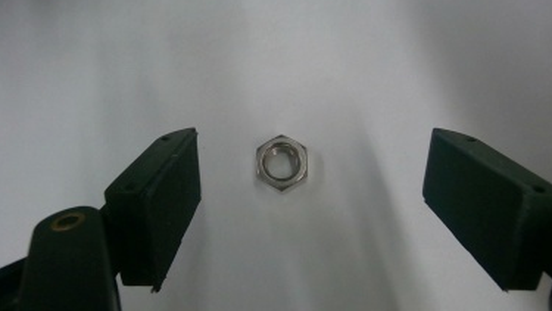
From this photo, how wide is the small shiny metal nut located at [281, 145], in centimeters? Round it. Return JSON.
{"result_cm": 2}
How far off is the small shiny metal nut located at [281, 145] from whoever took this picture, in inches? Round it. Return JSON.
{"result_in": 5}
